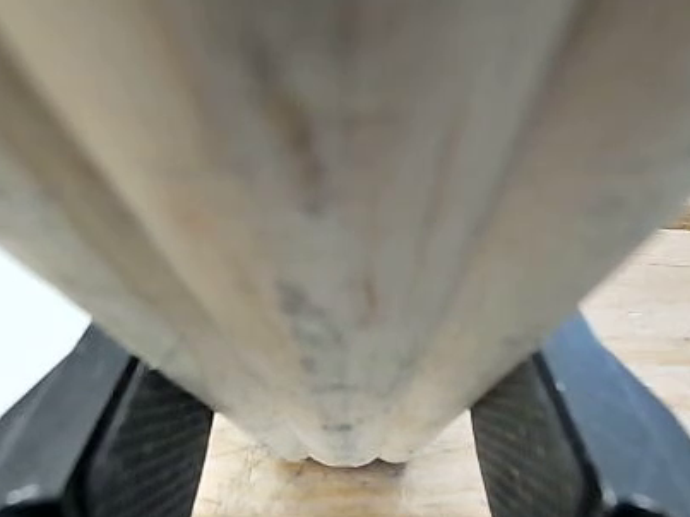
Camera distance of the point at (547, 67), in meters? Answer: About 0.032 meters from the camera.
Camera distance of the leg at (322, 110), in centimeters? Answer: I'd say 3.3 centimeters.
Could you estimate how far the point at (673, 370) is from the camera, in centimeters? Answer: That's 12.5 centimeters.
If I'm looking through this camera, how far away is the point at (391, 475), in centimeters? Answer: Roughly 10.7 centimeters.
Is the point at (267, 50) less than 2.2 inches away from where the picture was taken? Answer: yes
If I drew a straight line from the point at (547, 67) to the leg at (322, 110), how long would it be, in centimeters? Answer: roughly 1.4 centimeters
